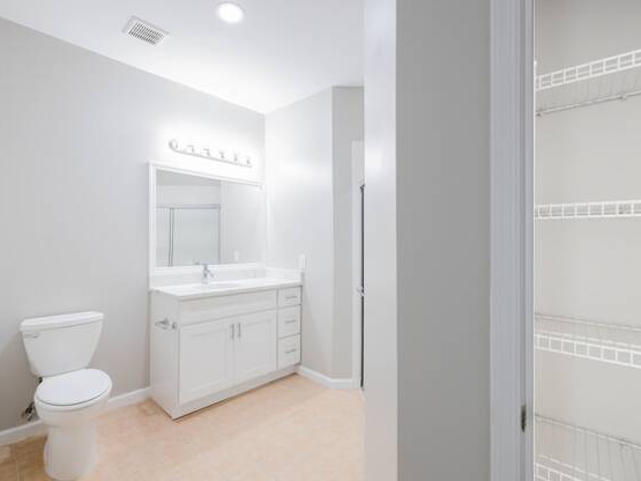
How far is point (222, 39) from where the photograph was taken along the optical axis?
2176 mm

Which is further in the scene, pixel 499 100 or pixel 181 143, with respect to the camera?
pixel 181 143

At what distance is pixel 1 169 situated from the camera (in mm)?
1872

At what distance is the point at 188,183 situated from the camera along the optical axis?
283 centimetres

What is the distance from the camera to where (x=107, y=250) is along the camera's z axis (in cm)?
232

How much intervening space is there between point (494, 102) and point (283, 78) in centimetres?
234

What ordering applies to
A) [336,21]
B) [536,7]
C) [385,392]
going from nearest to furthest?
1. [385,392]
2. [536,7]
3. [336,21]

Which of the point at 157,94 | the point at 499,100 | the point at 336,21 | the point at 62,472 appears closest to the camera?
the point at 499,100

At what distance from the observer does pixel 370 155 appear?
121 centimetres

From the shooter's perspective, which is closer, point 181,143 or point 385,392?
point 385,392

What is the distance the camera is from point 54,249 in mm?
2069

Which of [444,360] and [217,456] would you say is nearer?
[444,360]

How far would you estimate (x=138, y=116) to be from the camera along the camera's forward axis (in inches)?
98.1

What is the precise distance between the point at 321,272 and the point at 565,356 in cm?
198

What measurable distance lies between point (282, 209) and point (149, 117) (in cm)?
146

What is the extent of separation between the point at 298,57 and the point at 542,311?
7.53ft

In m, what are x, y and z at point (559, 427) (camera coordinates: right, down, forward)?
(0.84, 0.66, 1.17)

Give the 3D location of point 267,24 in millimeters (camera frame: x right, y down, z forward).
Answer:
(-357, -1422, 2054)

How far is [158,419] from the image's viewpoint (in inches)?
87.4

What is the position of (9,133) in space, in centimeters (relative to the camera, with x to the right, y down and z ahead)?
(-201, -69, 190)

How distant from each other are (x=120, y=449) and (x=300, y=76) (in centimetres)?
303

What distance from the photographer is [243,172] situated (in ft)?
10.8

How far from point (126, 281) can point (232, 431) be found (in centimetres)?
140
